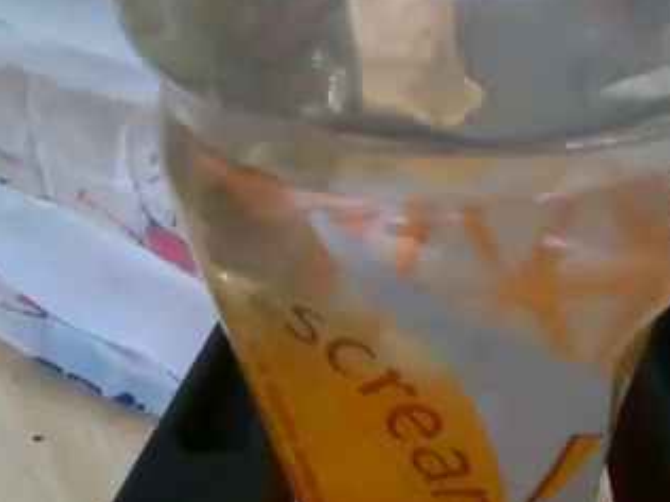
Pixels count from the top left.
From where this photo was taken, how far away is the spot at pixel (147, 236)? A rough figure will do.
about 42 cm

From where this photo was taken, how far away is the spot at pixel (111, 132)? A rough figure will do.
about 47 cm

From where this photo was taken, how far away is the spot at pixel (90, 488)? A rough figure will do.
about 27 cm

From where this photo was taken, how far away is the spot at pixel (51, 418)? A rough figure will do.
about 28 cm

